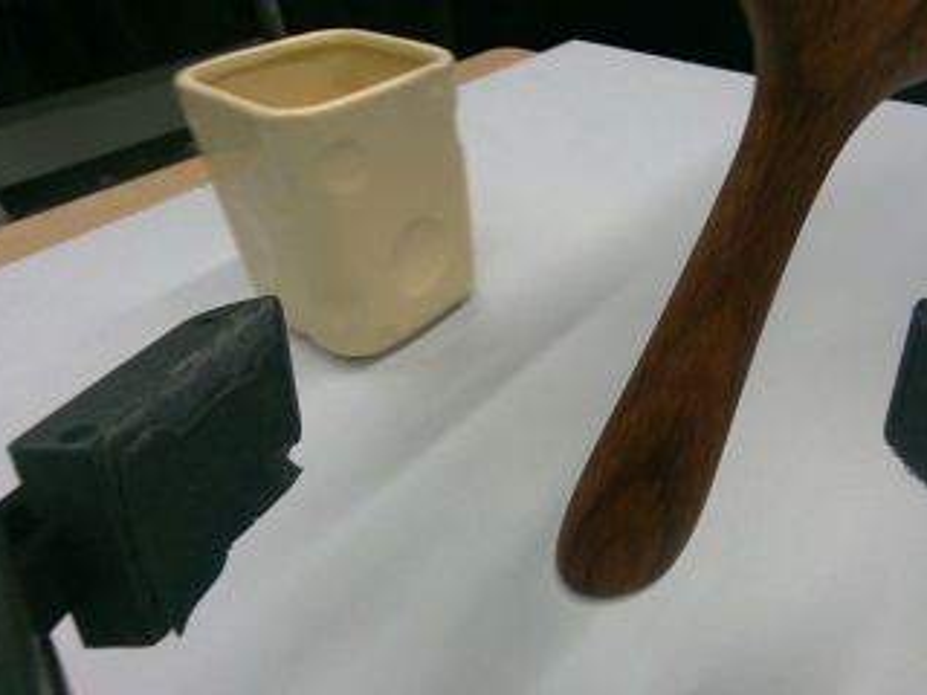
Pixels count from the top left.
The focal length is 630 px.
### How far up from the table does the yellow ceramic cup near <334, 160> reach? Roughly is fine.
11 cm.

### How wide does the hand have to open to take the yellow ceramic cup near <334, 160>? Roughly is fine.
10 cm.

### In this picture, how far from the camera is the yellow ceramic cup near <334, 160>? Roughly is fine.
21 cm.

